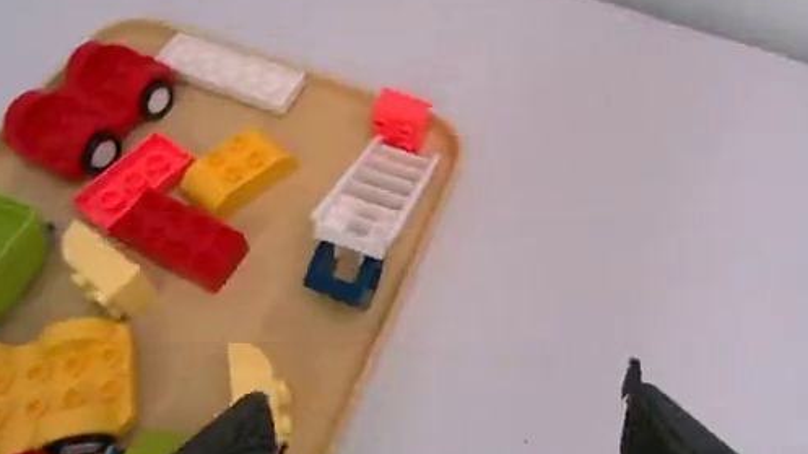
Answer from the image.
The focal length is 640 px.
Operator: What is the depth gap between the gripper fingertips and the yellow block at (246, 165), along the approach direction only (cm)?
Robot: I'd say 26.9 cm.
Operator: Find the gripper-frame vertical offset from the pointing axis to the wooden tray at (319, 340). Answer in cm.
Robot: For the arm to point straight at the wooden tray at (319, 340), its up/down shift in the tool frame is 14.7 cm down.
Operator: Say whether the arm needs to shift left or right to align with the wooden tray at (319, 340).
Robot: For the wooden tray, it's left.
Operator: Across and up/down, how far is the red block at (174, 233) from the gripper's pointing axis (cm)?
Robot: The sideways and vertical offset from the gripper's axis to the red block at (174, 233) is 14.7 cm left and 9.8 cm down.
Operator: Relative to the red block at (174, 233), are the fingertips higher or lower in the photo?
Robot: The fingertips are lower in the photo.
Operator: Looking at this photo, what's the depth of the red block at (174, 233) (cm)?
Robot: The depth is 34.1 cm.
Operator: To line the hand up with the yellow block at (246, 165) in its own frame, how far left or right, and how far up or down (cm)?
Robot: It's 11.7 cm left and 7.7 cm down in the gripper's frame.
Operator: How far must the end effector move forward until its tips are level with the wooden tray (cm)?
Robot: 19.8 cm ahead.
